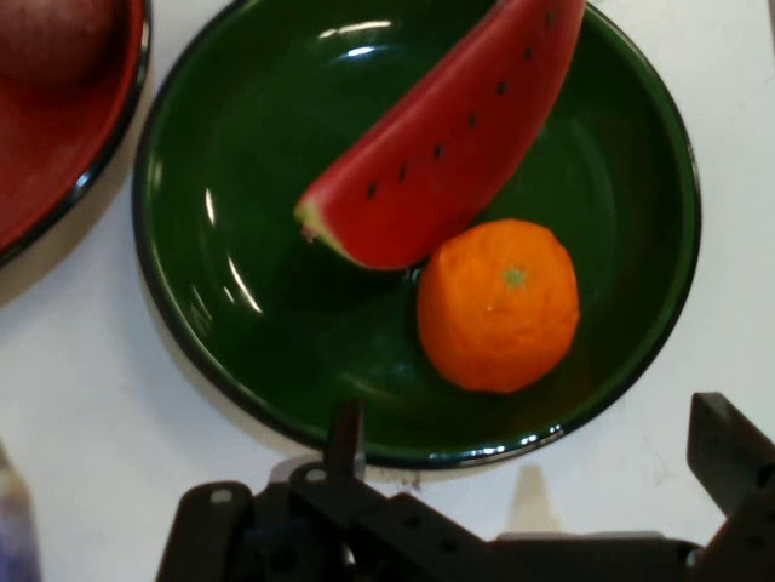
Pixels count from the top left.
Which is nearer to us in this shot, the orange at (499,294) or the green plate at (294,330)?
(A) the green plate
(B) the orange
(B) the orange
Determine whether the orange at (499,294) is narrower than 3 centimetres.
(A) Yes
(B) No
(B) No
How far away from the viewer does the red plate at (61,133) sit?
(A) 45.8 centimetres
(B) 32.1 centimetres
(B) 32.1 centimetres
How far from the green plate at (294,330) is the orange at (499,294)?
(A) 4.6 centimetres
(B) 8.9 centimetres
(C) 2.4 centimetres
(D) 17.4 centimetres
(B) 8.9 centimetres
